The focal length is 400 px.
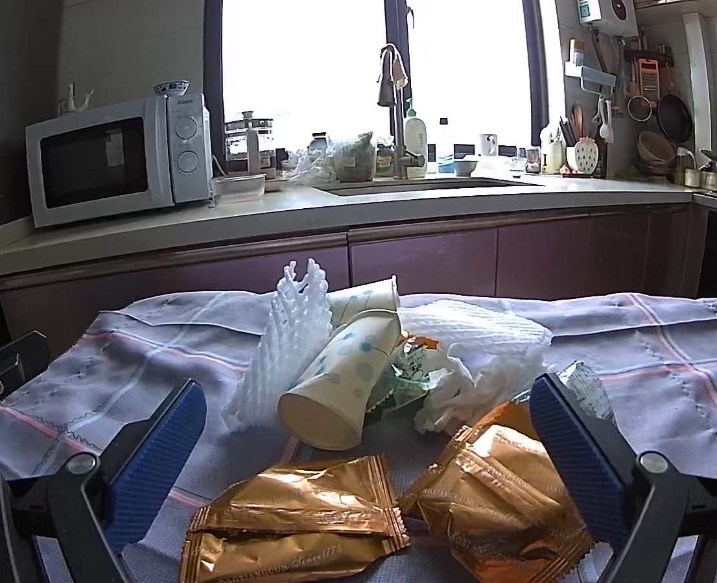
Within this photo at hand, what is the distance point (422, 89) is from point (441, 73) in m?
0.118

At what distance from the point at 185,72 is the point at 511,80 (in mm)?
1328

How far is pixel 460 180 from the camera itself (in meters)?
1.274

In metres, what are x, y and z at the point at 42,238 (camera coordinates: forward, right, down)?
(0.615, -0.641, -0.096)

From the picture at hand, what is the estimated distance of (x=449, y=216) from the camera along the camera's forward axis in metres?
0.779

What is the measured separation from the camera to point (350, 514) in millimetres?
173

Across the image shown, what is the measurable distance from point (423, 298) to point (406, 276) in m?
0.352

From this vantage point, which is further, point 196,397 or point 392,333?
point 392,333

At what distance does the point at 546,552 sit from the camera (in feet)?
0.408

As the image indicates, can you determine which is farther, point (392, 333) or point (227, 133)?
point (227, 133)

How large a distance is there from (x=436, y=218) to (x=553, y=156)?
1081mm

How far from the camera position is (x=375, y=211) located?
2.377ft

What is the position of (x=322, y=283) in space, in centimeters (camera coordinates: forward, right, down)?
(26.7, -2.4, -0.5)

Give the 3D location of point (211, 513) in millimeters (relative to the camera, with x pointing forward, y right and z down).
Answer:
(163, -72, 108)

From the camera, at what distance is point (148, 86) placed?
3.172ft

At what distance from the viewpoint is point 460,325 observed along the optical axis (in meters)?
0.286

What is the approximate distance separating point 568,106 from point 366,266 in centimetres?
134.6

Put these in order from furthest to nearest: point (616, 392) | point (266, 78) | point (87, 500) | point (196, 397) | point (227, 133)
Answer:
point (266, 78)
point (227, 133)
point (616, 392)
point (196, 397)
point (87, 500)

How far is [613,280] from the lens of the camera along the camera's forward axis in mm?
1029

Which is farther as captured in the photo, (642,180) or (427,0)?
(642,180)

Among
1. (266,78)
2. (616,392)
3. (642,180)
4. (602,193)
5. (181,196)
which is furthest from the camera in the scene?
(642,180)

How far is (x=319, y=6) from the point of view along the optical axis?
115.8 cm

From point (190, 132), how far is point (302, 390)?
0.747m
